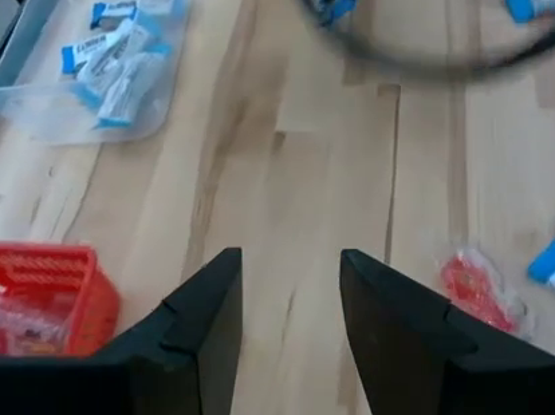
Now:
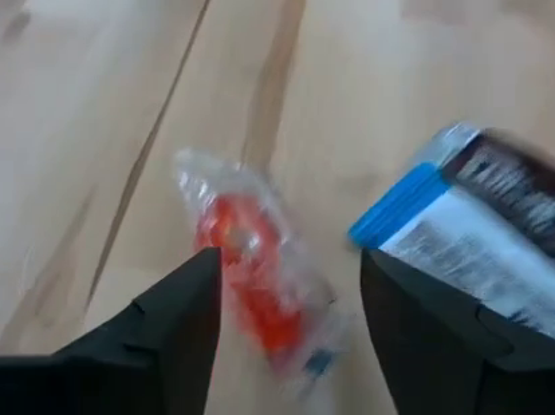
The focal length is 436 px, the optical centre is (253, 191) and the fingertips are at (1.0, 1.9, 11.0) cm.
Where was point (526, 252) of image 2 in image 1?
out of view
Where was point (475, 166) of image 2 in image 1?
out of view
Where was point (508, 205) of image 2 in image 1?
out of view
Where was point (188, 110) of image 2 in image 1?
[408, 200]
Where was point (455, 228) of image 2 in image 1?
out of view
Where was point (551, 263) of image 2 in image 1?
out of view
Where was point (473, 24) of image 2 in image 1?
out of view
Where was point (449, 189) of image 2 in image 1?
out of view
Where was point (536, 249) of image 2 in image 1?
out of view
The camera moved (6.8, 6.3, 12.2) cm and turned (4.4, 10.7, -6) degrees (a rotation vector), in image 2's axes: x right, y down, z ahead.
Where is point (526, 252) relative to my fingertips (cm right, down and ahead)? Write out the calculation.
Match in image 1: out of view, so can't triangulate
Estimated depth ~ 11.5 cm
Right of the camera = (x - centre x) * depth / focal length = (526 - 253) * 11.5 / 436 = 7.2 cm
Down from the camera = (y - centre y) * depth / focal length = (252 - 191) * 11.5 / 436 = 1.6 cm
Offset = (right, down, depth) - fingertips = (7.2, 1.6, 11.5) - (1.0, 1.9, 11.0) = (6.2, -0.3, 0.5) cm
Between the fingers? no
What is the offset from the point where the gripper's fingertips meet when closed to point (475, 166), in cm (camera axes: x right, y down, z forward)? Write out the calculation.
Match in image 1: out of view, so can't triangulate
Estimated depth ~ 13.7 cm
Right of the camera = (x - centre x) * depth / focal length = (475 - 253) * 13.7 / 436 = 7.0 cm
Down from the camera = (y - centre y) * depth / focal length = (166 - 191) * 13.7 / 436 = -0.8 cm
Offset = (right, down, depth) - fingertips = (7.0, -0.8, 13.7) - (1.0, 1.9, 11.0) = (6.0, -2.7, 2.7) cm
Between the fingers? no
